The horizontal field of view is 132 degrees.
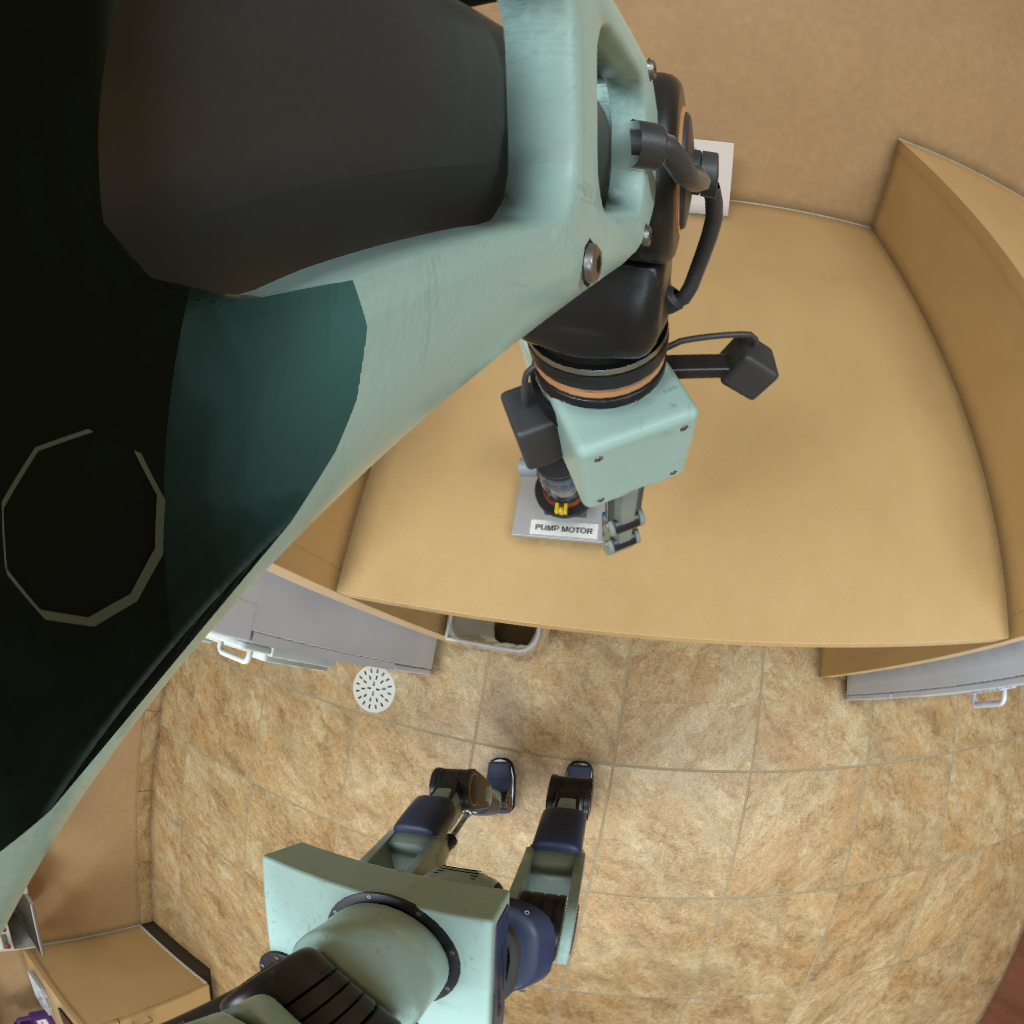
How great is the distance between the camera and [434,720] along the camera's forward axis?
1.369m

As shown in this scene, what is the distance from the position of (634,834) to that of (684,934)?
0.458 meters

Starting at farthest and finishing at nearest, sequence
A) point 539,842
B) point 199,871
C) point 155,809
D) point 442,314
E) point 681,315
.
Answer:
point 155,809 → point 199,871 → point 681,315 → point 539,842 → point 442,314

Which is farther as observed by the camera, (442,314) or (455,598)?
(455,598)

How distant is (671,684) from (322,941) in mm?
1252

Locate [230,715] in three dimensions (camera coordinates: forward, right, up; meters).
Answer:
(1.505, -1.214, -0.877)

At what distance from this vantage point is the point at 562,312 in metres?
0.146

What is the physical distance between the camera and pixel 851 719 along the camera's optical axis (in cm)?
106.4

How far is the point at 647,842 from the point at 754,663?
0.671 metres

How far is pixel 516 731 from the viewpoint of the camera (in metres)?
1.308

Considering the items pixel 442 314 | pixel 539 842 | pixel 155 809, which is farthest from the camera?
pixel 155 809

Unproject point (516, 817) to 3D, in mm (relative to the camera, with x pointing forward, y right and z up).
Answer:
(1191, 14, -980)

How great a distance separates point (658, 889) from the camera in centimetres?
99.6

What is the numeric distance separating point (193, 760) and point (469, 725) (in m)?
1.404

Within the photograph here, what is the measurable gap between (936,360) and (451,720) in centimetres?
168.8

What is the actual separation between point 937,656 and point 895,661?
17.2 centimetres

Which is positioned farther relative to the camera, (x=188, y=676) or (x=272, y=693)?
(x=188, y=676)

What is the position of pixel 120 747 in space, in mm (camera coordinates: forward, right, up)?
(1297, -1849, -1112)

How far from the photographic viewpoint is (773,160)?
2.403 feet

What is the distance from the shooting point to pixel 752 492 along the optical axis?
59.3 centimetres

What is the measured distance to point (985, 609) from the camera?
0.418m

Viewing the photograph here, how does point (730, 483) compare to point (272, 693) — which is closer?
point (730, 483)

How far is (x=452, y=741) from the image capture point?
1330 millimetres
